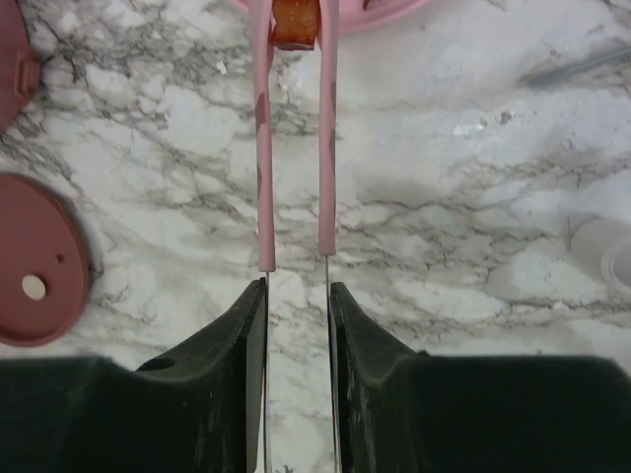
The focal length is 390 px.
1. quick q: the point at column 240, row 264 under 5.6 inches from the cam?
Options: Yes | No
No
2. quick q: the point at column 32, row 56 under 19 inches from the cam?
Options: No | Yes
Yes
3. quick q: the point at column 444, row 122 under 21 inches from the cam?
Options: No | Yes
Yes
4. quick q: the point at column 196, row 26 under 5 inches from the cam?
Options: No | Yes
No
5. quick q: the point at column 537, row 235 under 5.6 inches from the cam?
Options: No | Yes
No
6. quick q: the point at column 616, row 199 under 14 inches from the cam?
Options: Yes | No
Yes
